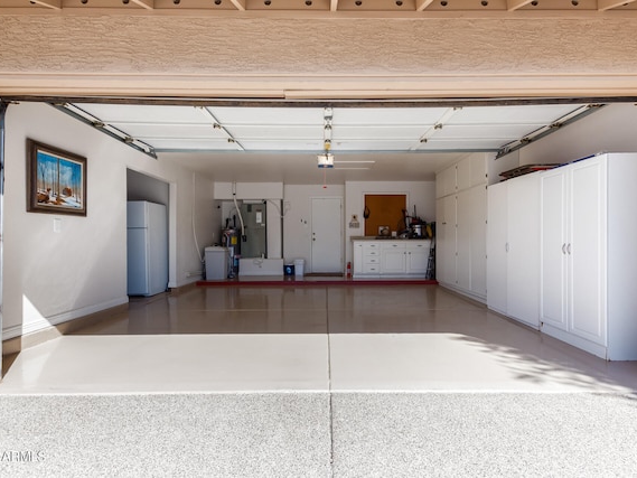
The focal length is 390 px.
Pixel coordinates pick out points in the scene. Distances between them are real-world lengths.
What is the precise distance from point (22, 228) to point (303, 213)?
7433 millimetres

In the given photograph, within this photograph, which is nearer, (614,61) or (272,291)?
(614,61)

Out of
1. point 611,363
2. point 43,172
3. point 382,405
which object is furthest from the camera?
point 43,172

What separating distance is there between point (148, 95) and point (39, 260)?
88.2 inches

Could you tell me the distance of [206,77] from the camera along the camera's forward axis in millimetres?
2510

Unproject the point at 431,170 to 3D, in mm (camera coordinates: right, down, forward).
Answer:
(2482, -1497, 8438)

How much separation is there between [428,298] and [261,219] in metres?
5.30

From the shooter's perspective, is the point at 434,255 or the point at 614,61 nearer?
the point at 614,61

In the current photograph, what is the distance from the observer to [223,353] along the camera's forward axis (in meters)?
3.52

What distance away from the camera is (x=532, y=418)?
218cm

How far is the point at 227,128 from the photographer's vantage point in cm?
479

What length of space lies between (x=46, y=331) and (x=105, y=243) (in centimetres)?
139

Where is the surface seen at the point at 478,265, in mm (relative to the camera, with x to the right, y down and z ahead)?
(2602, 436, 6236)

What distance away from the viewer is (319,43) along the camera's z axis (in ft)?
7.99

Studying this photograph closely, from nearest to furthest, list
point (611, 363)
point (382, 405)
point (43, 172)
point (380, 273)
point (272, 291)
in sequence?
1. point (382, 405)
2. point (611, 363)
3. point (43, 172)
4. point (272, 291)
5. point (380, 273)

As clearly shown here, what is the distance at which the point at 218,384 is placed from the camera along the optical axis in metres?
2.75

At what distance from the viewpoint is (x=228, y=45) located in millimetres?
2427

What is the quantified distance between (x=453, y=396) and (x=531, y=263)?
2.58 metres

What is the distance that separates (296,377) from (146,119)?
11.1 ft

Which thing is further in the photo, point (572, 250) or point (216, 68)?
point (572, 250)

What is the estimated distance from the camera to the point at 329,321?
487 centimetres

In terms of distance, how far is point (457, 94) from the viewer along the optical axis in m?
2.74

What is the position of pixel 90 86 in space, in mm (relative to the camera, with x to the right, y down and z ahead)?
(-1551, -1035, 2663)
